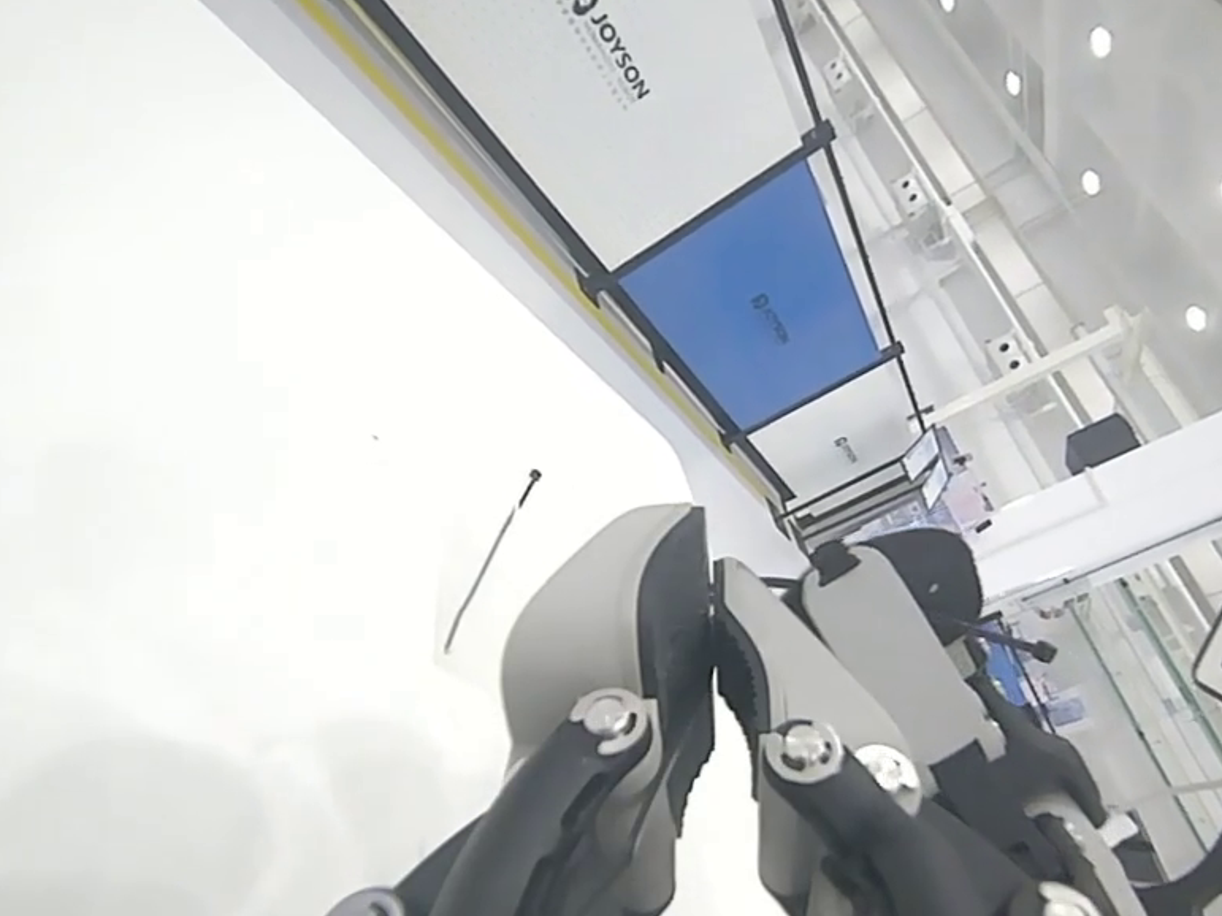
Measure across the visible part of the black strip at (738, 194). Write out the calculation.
Real size ≈ 71.9 cm
Edge pixels: (619, 279), (831, 130)
Size in pixels = √((831 - 619)² + (279 - 130)²) = 259 px
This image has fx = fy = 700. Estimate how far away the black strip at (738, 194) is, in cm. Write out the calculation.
Distance = focal length · real size / size in pixels = 700 · 71.9 / 259 = 194.3 cm
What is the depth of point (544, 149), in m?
1.803
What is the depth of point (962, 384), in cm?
463.9
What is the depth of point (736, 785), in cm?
46.4
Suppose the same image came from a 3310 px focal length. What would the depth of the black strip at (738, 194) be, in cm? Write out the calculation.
Distance = focal length · real size / size in pixels = 3310 · 71.9 / 259 = 918.9 cm
